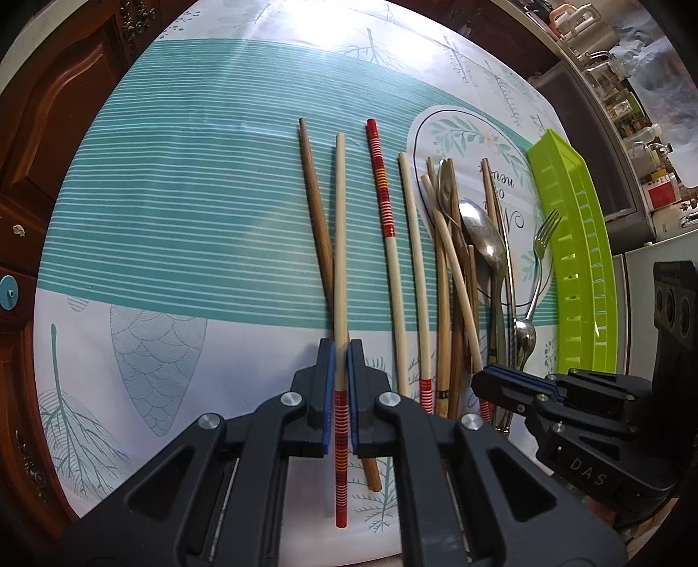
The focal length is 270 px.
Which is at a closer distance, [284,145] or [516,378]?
[516,378]

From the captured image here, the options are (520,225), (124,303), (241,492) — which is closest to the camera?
(241,492)

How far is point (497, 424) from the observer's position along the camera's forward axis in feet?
0.521

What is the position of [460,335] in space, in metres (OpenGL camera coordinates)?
(0.076, -0.040, -0.158)

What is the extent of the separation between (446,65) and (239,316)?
0.344 metres

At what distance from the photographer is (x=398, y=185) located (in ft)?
0.555

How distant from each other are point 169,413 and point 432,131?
0.267 meters

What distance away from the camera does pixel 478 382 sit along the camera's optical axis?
0.139m

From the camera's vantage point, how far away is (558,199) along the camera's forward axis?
0.680 ft

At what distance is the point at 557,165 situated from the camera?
199 millimetres

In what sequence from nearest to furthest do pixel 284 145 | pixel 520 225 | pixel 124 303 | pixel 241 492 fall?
pixel 241 492 → pixel 124 303 → pixel 284 145 → pixel 520 225

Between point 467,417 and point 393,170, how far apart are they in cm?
15.4

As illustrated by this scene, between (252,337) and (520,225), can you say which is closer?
(252,337)

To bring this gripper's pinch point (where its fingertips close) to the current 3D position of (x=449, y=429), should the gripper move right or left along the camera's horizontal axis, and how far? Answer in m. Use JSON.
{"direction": "right", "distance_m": 0.033}

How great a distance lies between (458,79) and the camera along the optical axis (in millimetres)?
233

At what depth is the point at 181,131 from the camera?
131 millimetres

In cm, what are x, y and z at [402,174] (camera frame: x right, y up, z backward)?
(4.1, 6.7, -17.0)

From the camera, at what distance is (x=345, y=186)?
15.2 centimetres

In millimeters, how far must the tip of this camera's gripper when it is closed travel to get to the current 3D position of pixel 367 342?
20

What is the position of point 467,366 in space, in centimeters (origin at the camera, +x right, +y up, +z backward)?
(8.5, -6.2, -15.9)

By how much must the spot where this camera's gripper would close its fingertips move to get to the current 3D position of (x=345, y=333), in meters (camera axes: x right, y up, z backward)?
(0.002, 0.005, -0.001)

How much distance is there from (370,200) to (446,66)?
0.242 meters

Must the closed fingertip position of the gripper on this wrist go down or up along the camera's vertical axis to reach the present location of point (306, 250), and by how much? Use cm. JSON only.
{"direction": "up", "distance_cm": 4.7}

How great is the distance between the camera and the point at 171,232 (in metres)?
0.122

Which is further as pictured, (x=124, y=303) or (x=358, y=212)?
(x=358, y=212)

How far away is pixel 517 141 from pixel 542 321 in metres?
0.211

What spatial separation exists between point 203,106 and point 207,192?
0.232ft
